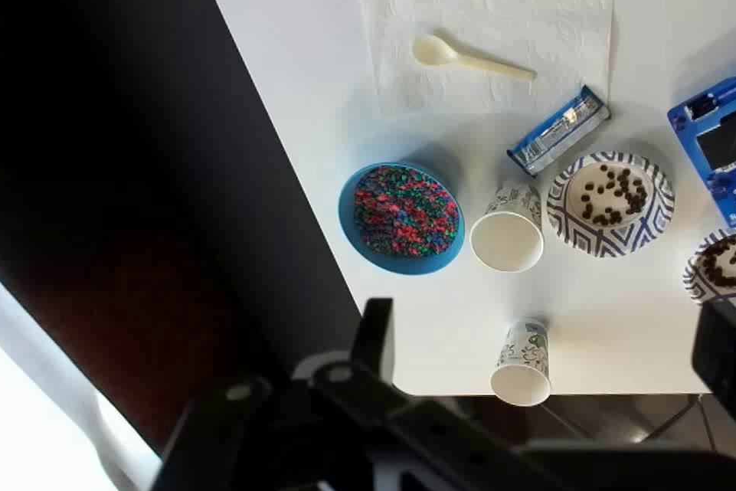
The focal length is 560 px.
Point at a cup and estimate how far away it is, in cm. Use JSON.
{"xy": [520, 376], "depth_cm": 84.4}
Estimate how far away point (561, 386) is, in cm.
95.0
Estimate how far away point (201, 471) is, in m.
0.09
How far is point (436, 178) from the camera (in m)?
0.70
